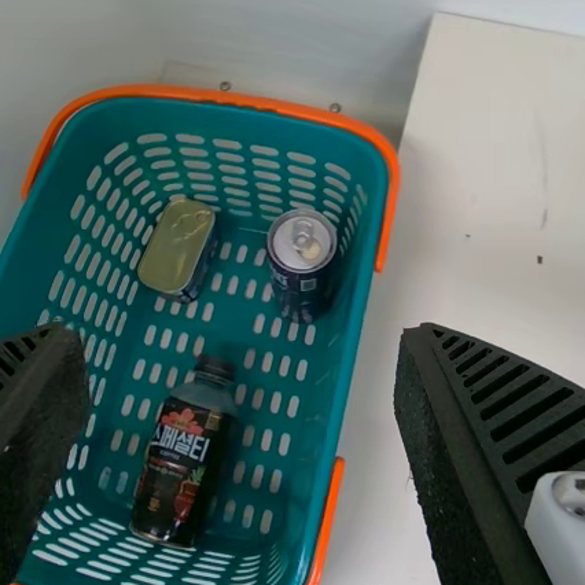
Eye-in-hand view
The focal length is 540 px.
[request] Do you know how wide the dark bottle is?
(1) 0.064 m
(2) 0.027 m
(3) 0.042 m
[reply] 1
[request] Longest visible extent of the dark bottle?
(1) 0.339 m
(2) 0.161 m
[reply] 2
[request] Give your best guess for how wide the round can at <300, 242> is.
(1) 0.021 m
(2) 0.102 m
(3) 0.047 m
(4) 0.010 m
[reply] 3
